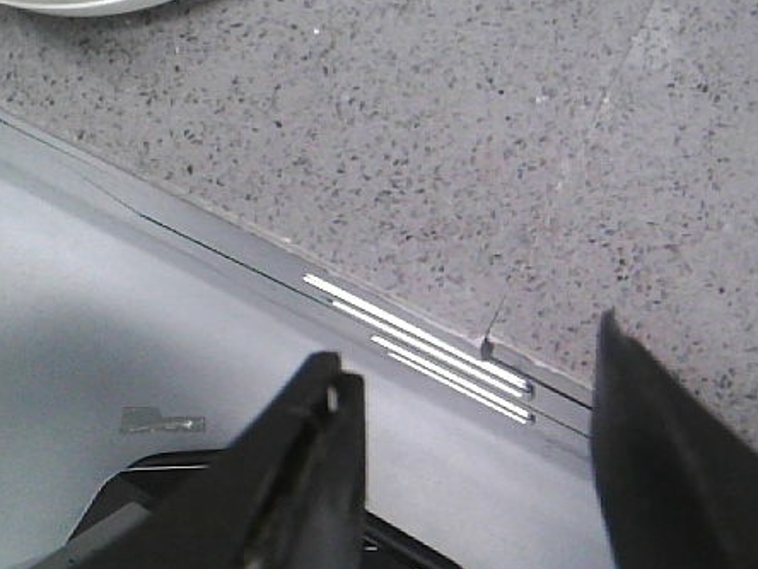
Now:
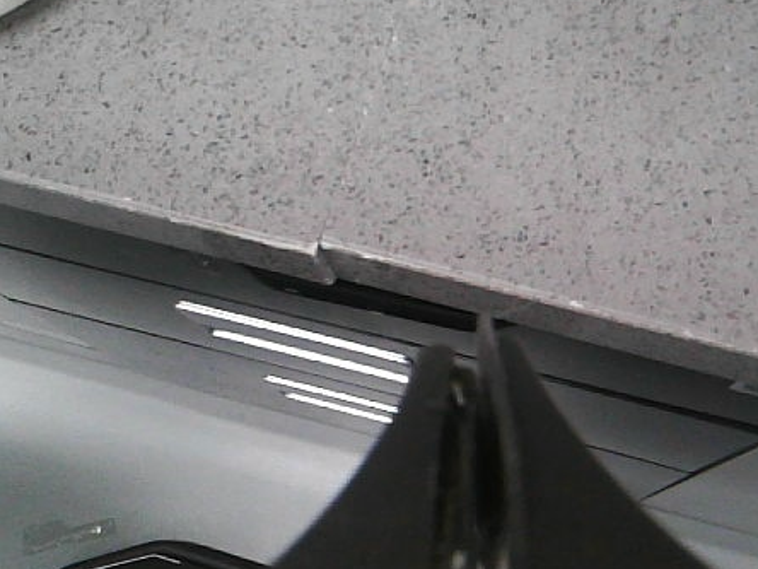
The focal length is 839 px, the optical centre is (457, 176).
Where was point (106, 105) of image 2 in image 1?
[278, 124]
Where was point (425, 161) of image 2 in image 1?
[622, 262]
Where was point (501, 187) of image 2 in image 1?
[708, 312]
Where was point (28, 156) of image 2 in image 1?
[189, 168]
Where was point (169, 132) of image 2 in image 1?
[341, 169]
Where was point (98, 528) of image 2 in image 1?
[189, 423]
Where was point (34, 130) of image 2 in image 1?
[200, 140]
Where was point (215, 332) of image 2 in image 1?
[336, 302]
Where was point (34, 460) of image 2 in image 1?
[141, 346]
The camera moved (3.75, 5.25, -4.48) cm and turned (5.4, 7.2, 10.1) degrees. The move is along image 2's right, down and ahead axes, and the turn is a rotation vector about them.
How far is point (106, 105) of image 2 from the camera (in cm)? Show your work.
Match in image 1: (278, 124)
Lens distortion: small
With the camera's turn undone = (278, 124) rotated by (-5.4, -7.2, -10.1) degrees = (165, 245)
Shift in y = 245 - 105 = 140 px
Pixels from centre = 245 - 176 = 69 px
Depth = (focal length · move down - pixels from centre · move ahead) / shift = (839 · 5.25 - 69 · (-4.48)) / 140 = (4404.75 - (-309.12)) / 140 = 4713.87 / 140 = 33.7 cm
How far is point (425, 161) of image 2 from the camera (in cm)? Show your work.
Match in image 1: (622, 262)
Lens distortion: small
With the camera's turn undone = (622, 262) rotated by (-5.4, -7.2, -10.1) degrees = (536, 319)
Shift in y = 319 - 161 = 158 px
Pixels from centre = 319 - 176 = 143 px
Depth = (focal length · move down - pixels from centre · move ahead) / shift = (839 · 5.25 - 143 · (-4.48)) / 158 = (4404.75 - (-640.64)) / 158 = 5045.39 / 158 = 31.9 cm
